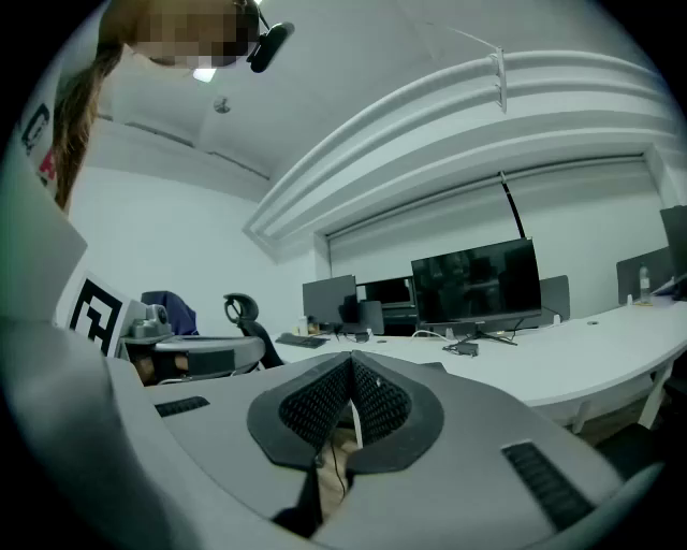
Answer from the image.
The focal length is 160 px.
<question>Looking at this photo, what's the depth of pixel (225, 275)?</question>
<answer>1.6 meters.</answer>
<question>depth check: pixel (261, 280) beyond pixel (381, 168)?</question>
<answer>Yes.</answer>
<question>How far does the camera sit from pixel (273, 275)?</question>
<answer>2.0 meters.</answer>
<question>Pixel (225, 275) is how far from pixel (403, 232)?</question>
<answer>1.9 meters.</answer>
